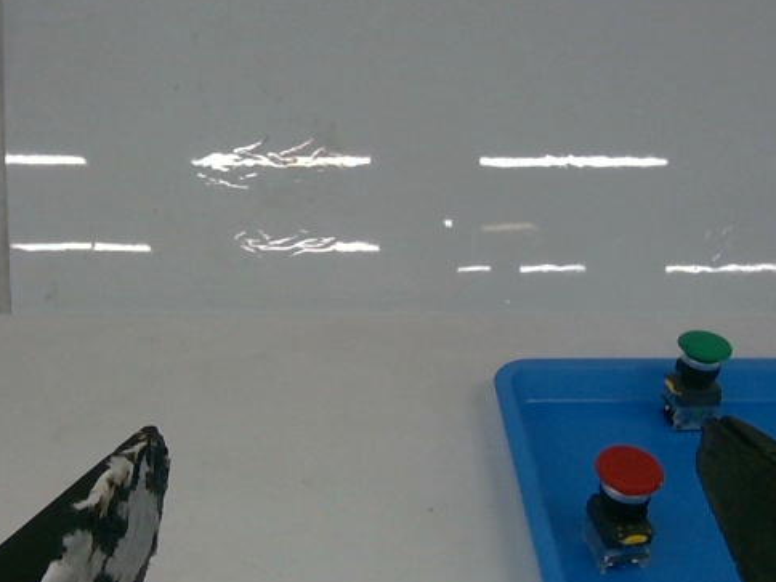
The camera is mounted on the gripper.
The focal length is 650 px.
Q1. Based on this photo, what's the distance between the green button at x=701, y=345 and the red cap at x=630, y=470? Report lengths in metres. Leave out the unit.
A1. 0.164

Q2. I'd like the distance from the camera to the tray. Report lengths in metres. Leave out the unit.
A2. 0.539

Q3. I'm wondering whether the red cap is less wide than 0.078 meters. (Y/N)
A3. Y

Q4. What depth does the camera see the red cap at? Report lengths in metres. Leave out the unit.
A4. 0.374

